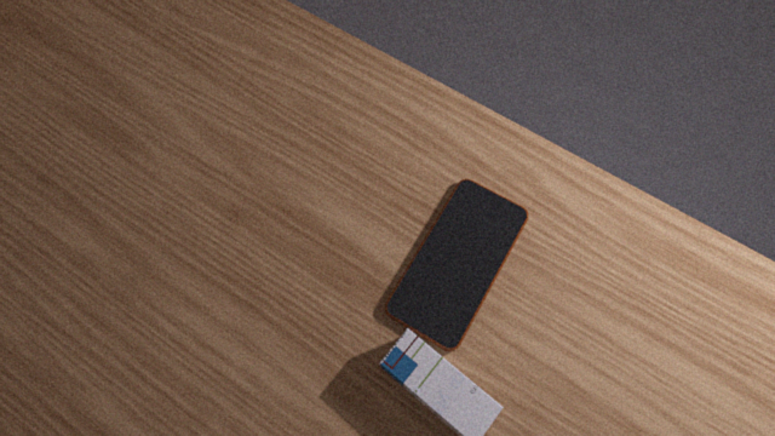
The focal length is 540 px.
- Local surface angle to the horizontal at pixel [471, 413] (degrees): 0
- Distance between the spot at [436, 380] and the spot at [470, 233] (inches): 5.5
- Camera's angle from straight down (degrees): 21
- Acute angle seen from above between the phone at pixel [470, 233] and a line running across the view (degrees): 59
